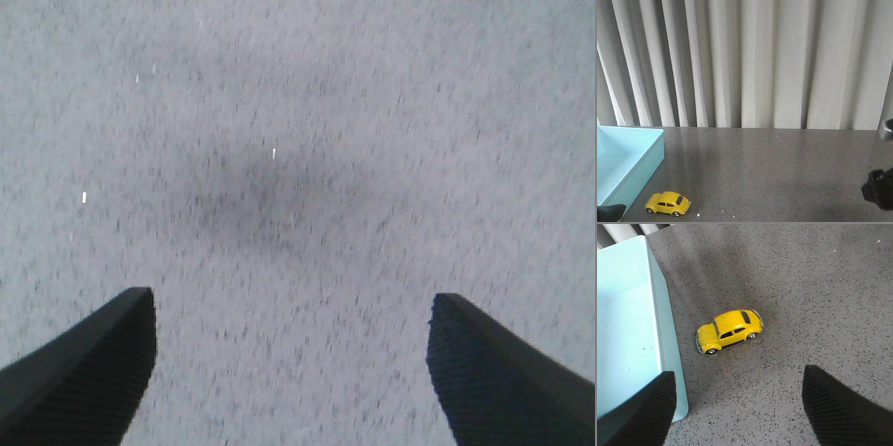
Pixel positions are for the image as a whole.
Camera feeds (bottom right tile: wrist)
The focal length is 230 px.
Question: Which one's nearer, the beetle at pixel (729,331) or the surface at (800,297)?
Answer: The beetle at pixel (729,331)

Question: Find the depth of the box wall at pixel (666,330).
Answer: 13.3 in

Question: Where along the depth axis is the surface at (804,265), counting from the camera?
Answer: 17.4 in

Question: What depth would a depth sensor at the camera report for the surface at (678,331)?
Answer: 15.9 in

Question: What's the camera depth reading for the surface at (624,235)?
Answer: 24.4 in

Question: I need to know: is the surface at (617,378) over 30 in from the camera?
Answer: No

